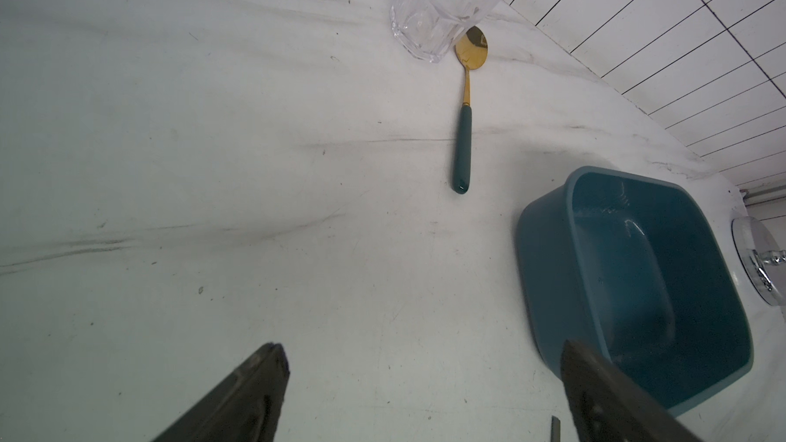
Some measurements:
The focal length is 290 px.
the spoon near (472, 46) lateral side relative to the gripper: Right.
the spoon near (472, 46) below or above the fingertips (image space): Above.
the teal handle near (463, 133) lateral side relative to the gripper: Right.
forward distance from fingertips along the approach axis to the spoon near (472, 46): 10.4 inches.
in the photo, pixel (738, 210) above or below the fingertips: Above.
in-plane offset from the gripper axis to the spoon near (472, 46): Right by 2.3 inches / up by 2.8 inches.
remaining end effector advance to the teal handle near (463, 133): 7.5 inches.
